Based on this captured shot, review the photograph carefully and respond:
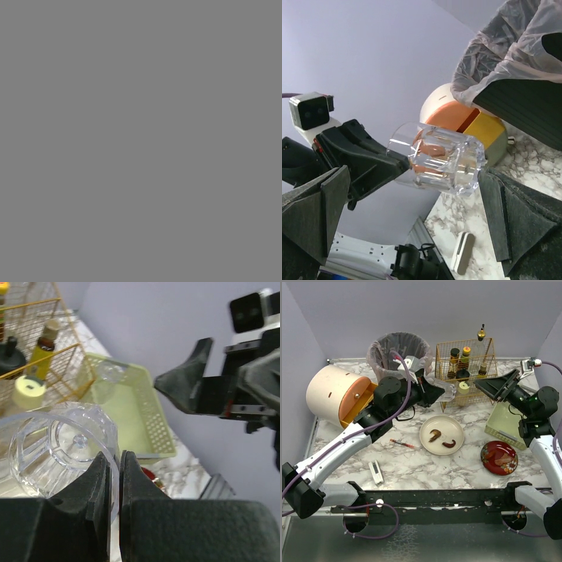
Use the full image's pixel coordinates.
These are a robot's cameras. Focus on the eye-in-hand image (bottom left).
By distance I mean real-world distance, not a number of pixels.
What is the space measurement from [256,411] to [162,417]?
1.350ft

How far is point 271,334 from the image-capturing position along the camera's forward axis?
26.0 centimetres

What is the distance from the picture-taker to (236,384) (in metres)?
0.278

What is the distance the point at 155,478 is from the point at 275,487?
0.381 metres

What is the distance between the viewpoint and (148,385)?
710mm

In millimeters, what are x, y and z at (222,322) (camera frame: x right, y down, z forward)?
(212, -256, 626)

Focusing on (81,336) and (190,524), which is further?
(81,336)

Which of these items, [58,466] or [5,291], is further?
[5,291]

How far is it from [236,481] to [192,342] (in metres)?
0.457

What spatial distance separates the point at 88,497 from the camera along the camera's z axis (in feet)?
0.250

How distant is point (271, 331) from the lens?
0.260 meters

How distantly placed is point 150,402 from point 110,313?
341 mm

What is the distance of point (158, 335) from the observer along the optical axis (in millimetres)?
730

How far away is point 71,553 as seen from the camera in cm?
5.0

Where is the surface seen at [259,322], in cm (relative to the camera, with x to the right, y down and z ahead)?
(14.1, -11.8, 28.9)

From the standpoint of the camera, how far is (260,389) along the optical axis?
0.607 feet

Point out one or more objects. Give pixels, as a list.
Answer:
- glass (63, 445)

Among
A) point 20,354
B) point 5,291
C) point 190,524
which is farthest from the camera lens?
point 20,354
